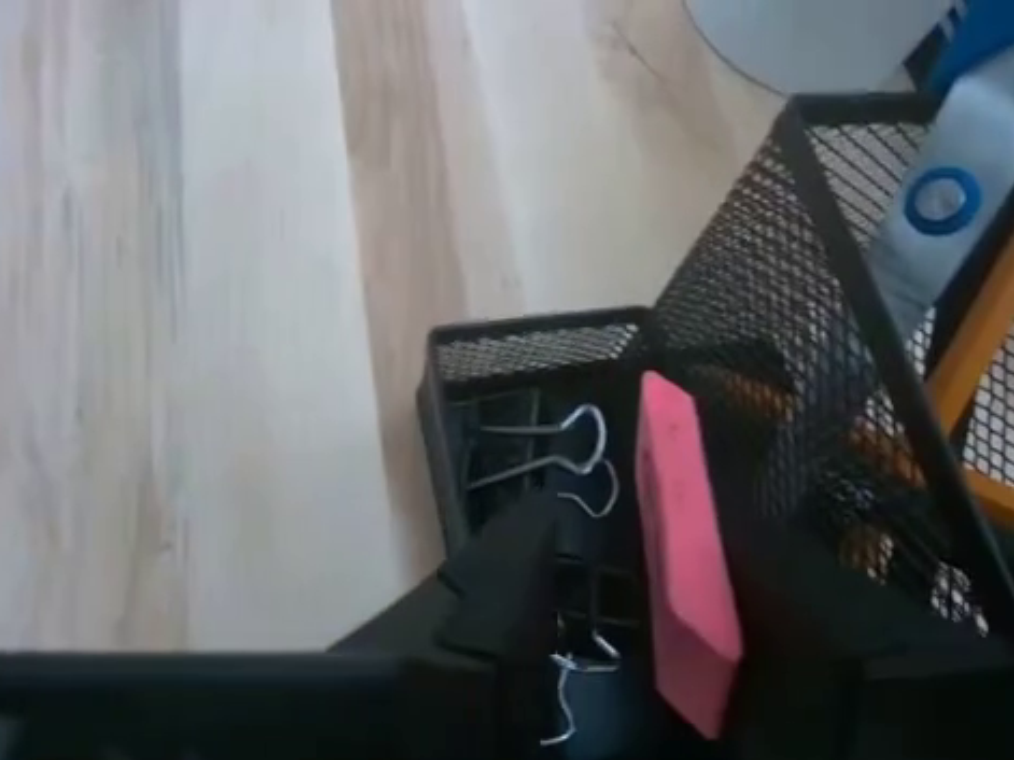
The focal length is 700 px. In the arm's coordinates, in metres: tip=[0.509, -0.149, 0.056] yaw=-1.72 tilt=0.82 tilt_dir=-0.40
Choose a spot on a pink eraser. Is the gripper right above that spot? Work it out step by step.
Pink eraser: at (683, 537)
Going straight down, the gripper lands at: (627, 509)
Gap right in the picture ≈ 0.000 m
Gap up in the picture ≈ -0.009 m
Picture right, in the arm's axes = (cos(yaw), sin(yaw)) = (cos(-1.72), sin(-1.72)) = (-0.149, -0.989)
Picture up, in the arm's axes = (-sin(yaw), cos(yaw)) = (0.989, -0.149)
Move = gap right × picture right + gap up × picture up = 0.000 × (-0.149, -0.989) + (-0.009) × (0.989, -0.149) = (-0.009, 0.001) m
Goal = tip + move = (0.509, -0.149) + (-0.009, 0.001) = (0.500, -0.148) m
Length of the move = √((-0.009)² + 0.001²) = 0.009 m
Lined up (within 0.02 m)? 0.009 < 0.02, so yes
